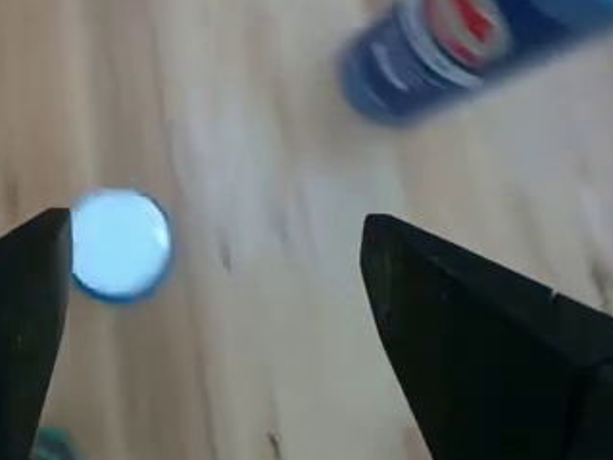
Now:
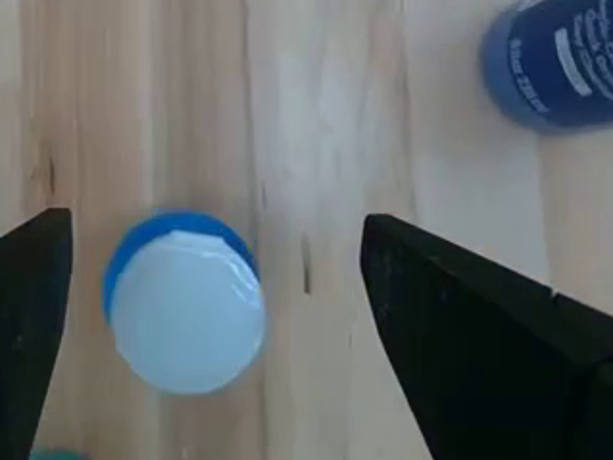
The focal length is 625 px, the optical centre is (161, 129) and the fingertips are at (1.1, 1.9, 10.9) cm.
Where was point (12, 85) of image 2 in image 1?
out of view
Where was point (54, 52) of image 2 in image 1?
[8, 104]
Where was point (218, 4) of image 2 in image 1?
[134, 55]
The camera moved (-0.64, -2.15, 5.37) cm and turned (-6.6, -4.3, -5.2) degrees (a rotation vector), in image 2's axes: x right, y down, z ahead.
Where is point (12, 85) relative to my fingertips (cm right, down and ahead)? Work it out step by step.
In image 1: out of view, so can't triangulate
Estimated depth ~ 21.0 cm
Right of the camera = (x - centre x) * depth / focal length = (12 - 161) * 21.0 / 625 = -5.0 cm
Down from the camera = (y - centre y) * depth / focal length = (85 - 129) * 21.0 / 625 = -1.5 cm
From the fingertips = (right, down, depth) - fingertips = (-5.0, -1.5, 21.0) - (1.1, 1.9, 10.9) = (-6.1, -3.4, 10.1) cm
Would closing now pinch that exact spot? no
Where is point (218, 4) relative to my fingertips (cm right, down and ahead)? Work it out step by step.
In image 1: (134, 55)
Lens distortion: small
Corrected for the turn = (134, 55) rotated by (6.6, 4.3, 5.2) degrees = (191, -19)
Shift in x = 191 - 218 = -27 px
Pixels from centre = 191 - 161 = 30 px
Depth = (focal length * move right - pixels from centre * move ahead) / shift = (625 * (-0.64) - 30 * 5.37) / (-27) = (-400 - 161.1) / (-27) = -561.1 / (-27) = 20.8 cm
Right of the camera = (x - centre x) * depth / focal length = (218 - 161) * 20.8 / 625 = 1.9 cm
Down from the camera = (y - centre y) * depth / focal length = (4 - 129) * 20.8 / 625 = -4.2 cm
From the fingertips = (right, down, depth) - fingertips = (1.9, -4.2, 20.8) - (1.1, 1.9, 10.9) = (0.8, -6.1, 9.9) cm
Would closing now pinch that exact spot? no
